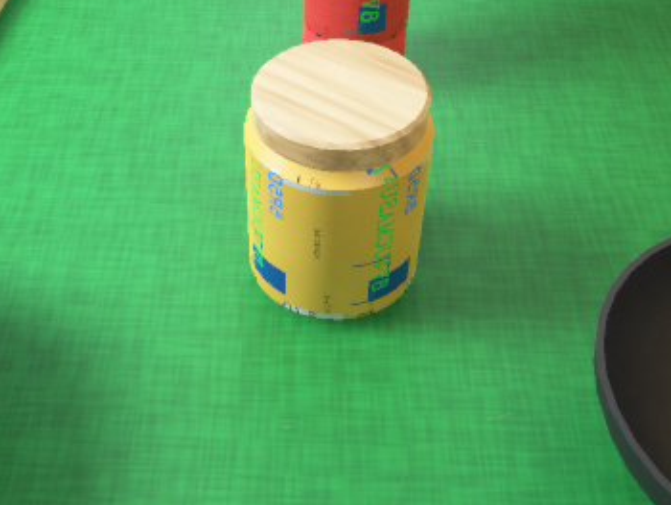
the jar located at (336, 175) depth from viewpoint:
0.380 metres
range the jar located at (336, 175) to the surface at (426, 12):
0.286 metres
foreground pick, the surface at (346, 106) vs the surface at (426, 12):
the surface at (346, 106)
